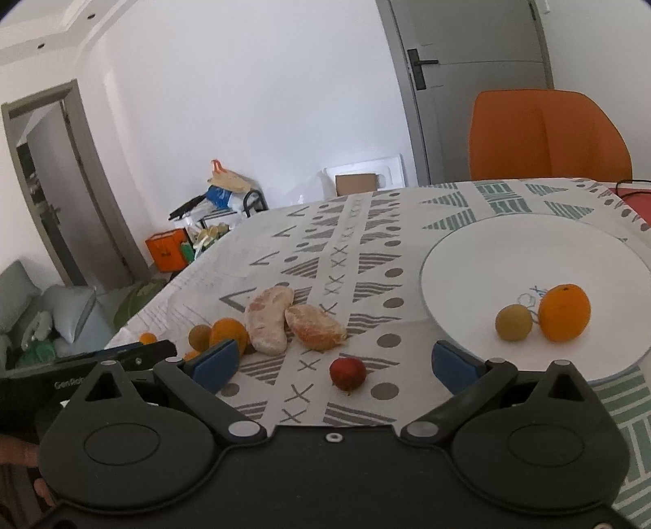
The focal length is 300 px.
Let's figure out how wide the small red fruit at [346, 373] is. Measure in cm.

around 2.4 centimeters

